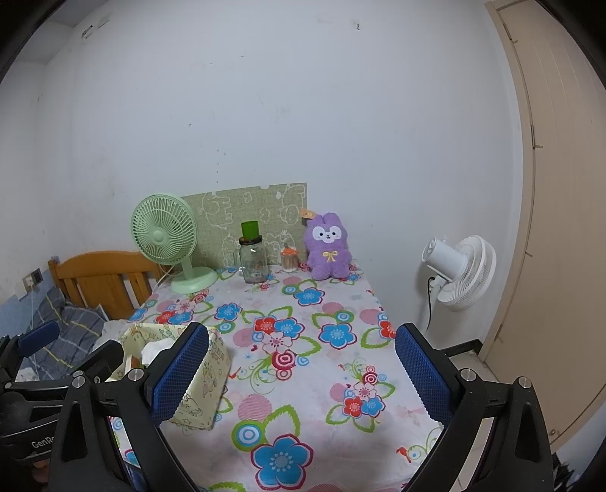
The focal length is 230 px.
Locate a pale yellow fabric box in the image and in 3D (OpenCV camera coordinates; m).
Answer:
(211,381), at (-0.136, 0.186, 0.303)

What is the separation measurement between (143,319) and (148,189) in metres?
0.48

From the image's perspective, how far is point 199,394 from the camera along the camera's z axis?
0.841 ft

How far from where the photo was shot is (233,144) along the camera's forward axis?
2.234 feet

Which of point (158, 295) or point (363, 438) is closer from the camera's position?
point (363, 438)

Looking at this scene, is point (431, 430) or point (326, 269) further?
point (326, 269)

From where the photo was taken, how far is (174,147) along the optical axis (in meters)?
0.67

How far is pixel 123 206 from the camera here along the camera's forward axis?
2.384 ft

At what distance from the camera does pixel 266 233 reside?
0.81 metres

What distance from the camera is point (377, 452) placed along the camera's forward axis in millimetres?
224

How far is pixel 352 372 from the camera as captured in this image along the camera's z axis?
0.37 m

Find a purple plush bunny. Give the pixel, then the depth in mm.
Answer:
[328,248], 698 mm

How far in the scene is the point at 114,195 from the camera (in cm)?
70.6

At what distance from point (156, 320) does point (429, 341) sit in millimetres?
1235

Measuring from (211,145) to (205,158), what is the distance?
0.05 m

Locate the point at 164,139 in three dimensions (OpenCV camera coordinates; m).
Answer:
(-0.486, -0.428, 0.650)

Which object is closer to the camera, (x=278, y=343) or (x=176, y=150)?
(x=278, y=343)

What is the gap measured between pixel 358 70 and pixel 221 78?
463 mm

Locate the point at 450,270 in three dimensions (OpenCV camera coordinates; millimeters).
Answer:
(503, 37, 674)
